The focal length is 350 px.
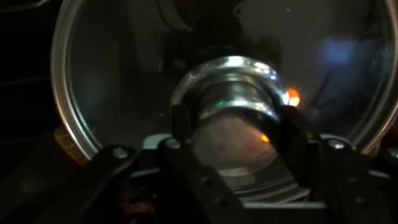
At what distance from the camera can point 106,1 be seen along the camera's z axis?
16.5cm

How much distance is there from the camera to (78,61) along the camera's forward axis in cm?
18.1

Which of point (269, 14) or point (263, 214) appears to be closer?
point (263, 214)

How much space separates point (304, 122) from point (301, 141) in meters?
0.01

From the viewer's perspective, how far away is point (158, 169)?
0.12 metres

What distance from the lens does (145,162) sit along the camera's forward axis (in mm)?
122

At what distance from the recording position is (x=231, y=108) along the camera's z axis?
0.15 metres

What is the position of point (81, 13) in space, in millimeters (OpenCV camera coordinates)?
(-58, -49, 166)

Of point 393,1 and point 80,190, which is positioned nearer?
point 80,190

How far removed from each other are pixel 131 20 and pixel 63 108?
6.2 centimetres

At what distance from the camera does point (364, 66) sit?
195 mm

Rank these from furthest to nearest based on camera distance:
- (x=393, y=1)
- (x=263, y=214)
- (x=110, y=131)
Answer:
(x=110, y=131), (x=393, y=1), (x=263, y=214)

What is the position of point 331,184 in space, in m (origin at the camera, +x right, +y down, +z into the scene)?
(0.037, 0.020, 0.103)

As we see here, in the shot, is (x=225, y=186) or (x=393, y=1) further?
(x=393, y=1)

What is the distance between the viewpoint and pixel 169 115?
0.21m

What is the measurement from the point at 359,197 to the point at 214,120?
0.07 m

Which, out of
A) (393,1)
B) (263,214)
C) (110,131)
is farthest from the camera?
(110,131)

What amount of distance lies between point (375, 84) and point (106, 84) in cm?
14.8

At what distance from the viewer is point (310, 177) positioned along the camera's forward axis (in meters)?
0.14

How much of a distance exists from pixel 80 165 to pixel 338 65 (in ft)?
0.54

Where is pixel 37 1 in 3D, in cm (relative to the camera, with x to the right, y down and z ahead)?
(-10.4, -7.1, 21.2)

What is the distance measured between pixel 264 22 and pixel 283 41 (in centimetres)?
1.6

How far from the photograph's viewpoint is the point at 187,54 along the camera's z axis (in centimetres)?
18.8
